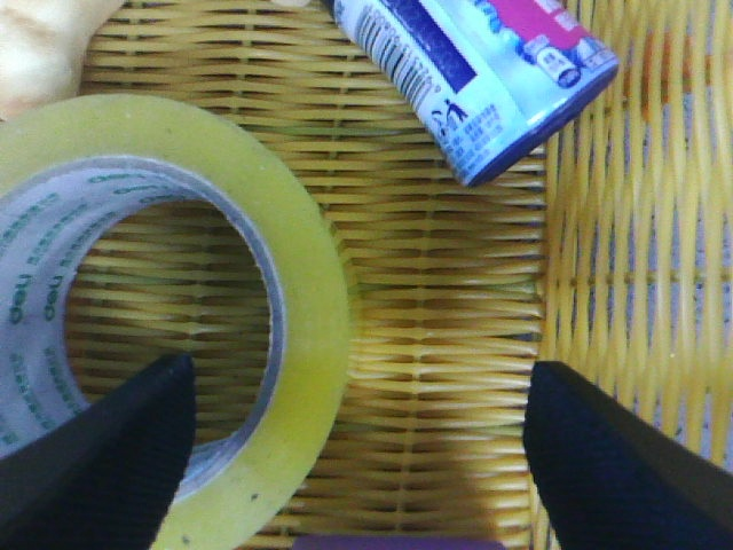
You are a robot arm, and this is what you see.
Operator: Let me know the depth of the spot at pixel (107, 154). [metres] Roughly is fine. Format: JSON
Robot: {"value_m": 0.13}
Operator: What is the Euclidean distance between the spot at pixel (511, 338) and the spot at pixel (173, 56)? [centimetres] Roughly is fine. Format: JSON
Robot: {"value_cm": 14}
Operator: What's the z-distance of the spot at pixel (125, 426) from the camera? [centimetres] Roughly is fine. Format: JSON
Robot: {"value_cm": 9}
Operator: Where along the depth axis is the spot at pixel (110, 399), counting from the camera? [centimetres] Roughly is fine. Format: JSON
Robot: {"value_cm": 10}
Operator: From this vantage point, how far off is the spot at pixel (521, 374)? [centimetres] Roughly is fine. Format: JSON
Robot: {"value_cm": 17}
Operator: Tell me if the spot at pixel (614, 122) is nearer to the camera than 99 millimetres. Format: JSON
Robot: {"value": false}
